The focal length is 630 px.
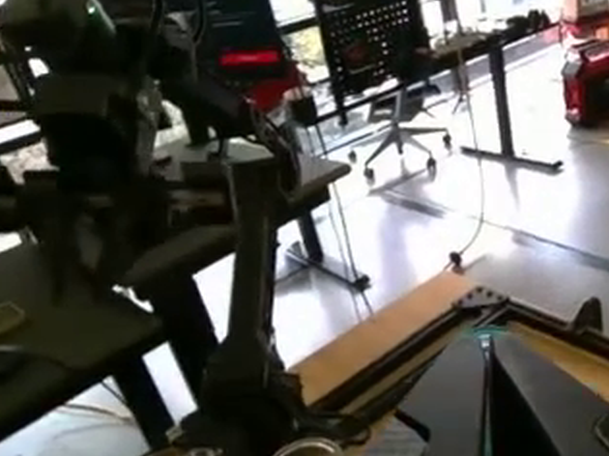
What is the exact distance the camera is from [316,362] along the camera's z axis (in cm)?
89.0

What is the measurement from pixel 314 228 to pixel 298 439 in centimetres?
226.3

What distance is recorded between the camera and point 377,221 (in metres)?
3.290

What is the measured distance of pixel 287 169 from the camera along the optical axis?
2.518 ft

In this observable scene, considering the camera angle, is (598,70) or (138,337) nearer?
(138,337)

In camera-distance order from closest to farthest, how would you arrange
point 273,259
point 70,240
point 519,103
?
point 70,240, point 273,259, point 519,103

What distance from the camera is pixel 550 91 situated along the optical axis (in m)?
4.230

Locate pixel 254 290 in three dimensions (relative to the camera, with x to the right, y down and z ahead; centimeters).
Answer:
(-5.1, 6.9, 70.2)

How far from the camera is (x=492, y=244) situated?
8.987 feet

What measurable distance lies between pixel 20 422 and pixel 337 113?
177.6 cm

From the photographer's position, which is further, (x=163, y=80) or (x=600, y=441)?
(x=163, y=80)

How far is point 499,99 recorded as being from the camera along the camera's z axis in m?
3.336

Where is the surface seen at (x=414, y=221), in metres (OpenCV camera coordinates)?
(0.567, -0.035, 3.175)

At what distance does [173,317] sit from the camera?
102.0 centimetres

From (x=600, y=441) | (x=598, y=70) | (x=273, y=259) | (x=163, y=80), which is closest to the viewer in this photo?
(x=600, y=441)

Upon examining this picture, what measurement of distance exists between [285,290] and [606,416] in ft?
9.135

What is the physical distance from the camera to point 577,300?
7.205ft

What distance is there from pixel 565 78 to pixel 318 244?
1877 mm

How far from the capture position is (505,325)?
0.842m

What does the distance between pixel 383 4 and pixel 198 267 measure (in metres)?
1.712

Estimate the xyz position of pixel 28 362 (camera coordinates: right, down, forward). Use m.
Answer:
(-0.385, 0.192, 0.969)

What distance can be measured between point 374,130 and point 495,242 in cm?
130.0

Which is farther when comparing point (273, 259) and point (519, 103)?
point (519, 103)
